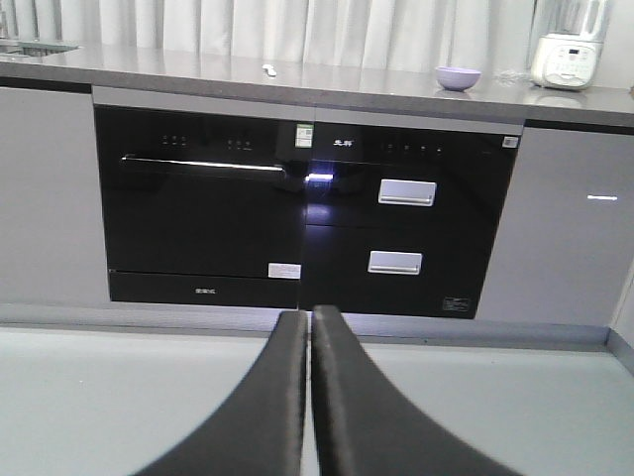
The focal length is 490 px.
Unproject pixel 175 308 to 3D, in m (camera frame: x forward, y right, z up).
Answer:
(1.577, -0.413, -0.292)

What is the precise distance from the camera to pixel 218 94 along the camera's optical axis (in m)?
1.304

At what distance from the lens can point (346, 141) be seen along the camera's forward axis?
4.518ft

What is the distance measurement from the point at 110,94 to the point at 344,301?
0.920m

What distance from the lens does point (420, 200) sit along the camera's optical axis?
146.2cm

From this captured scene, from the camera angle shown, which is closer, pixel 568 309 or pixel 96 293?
pixel 96 293

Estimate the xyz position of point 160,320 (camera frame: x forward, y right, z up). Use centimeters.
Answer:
(159.4, -46.5, -33.3)

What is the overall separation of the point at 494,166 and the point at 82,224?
3.939ft

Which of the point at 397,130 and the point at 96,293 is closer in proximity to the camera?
the point at 397,130

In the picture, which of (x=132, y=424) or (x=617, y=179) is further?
(x=617, y=179)

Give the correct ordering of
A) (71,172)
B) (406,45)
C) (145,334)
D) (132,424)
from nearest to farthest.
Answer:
(132,424) < (71,172) < (145,334) < (406,45)

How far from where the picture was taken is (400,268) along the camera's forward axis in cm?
155.3

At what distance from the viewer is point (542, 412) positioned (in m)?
1.422

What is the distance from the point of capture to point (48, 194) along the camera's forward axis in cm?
138.5

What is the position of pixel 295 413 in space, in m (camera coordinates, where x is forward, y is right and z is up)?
(0.075, -0.001, -0.030)

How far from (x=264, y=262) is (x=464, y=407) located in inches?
28.04

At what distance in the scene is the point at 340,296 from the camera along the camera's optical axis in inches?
62.44

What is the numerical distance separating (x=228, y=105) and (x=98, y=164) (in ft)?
1.293

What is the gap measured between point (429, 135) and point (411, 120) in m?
0.070

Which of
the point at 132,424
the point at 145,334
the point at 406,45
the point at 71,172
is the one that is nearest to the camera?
the point at 132,424

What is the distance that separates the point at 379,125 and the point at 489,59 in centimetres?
83.7

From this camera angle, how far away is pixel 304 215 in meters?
1.461

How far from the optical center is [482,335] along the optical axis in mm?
1680
